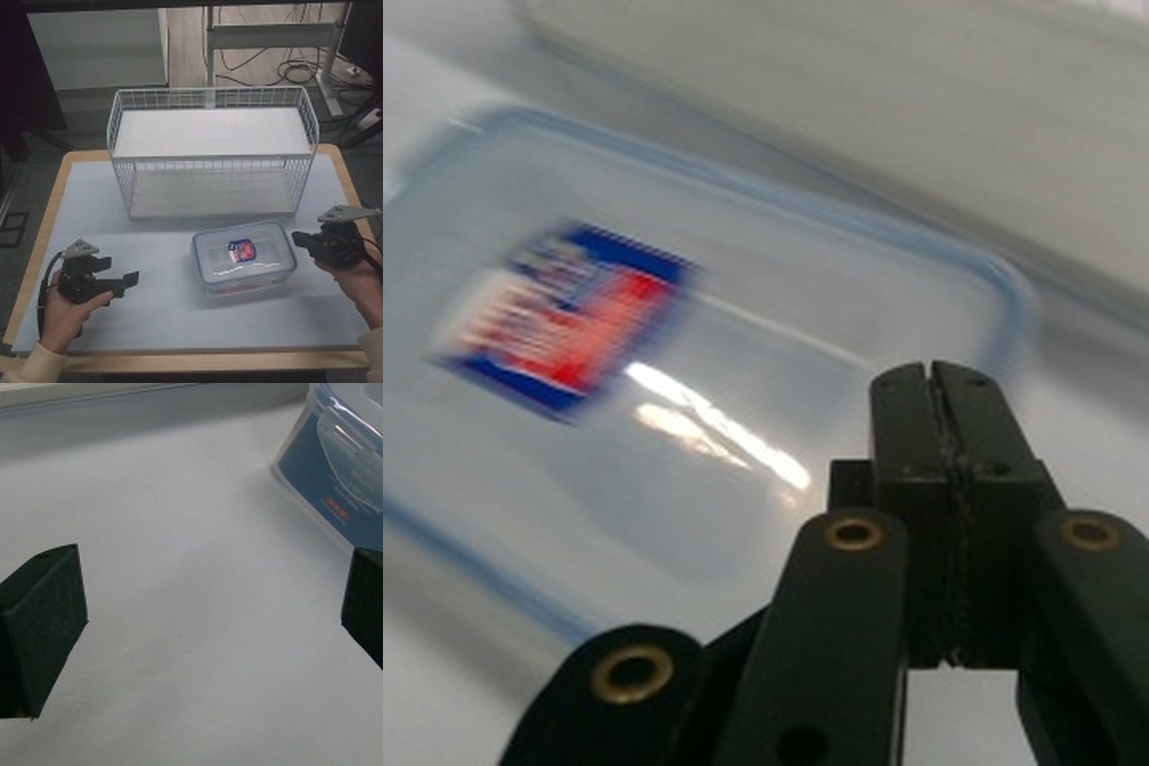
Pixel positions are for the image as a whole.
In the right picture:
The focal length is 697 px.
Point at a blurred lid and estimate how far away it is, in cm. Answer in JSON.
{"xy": [610, 367], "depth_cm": 24.5}
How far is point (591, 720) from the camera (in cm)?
5.1
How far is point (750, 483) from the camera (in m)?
0.22
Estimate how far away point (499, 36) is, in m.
0.37
